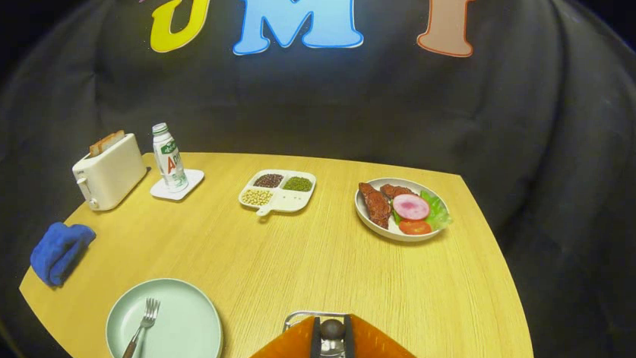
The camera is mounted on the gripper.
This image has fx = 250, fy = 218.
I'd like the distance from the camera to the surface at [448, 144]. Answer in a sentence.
I'd estimate 603 mm.
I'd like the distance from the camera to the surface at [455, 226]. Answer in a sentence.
I'd estimate 450 mm.
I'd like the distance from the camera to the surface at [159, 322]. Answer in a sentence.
I'd estimate 244 mm.
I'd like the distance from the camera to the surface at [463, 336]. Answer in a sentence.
I'd estimate 231 mm.
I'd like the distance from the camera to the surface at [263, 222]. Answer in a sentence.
I'd estimate 463 mm.
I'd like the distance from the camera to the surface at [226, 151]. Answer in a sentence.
I'd estimate 783 mm.
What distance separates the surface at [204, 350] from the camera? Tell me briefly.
Maybe 215 mm.
